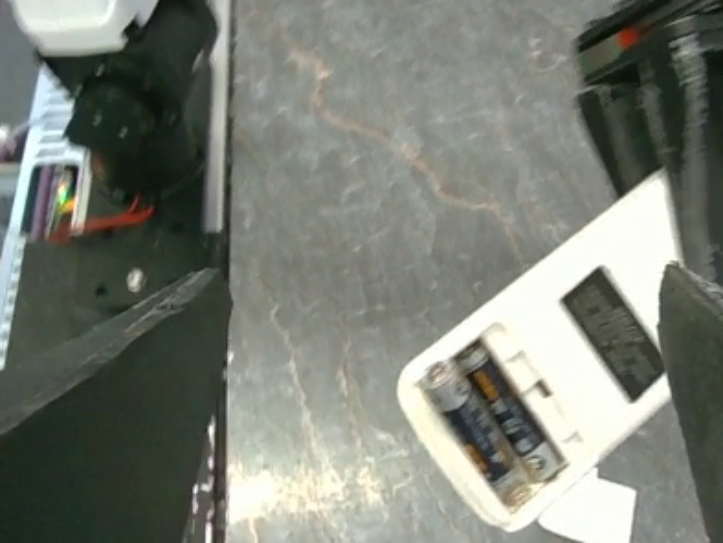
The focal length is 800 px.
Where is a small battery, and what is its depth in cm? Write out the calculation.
Position in the image: (512, 417)
Edges: (466, 348), (553, 475)
Span in the image = √((553 - 466)² + (475 - 348)²) = 154 px
Real span ≈ 4.3 cm
Depth = focal length × real span / span in the image = 800 × 4.3 / 154 = 22.3 cm
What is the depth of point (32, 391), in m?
0.088
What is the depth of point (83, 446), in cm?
9.1
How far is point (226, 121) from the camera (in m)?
0.544
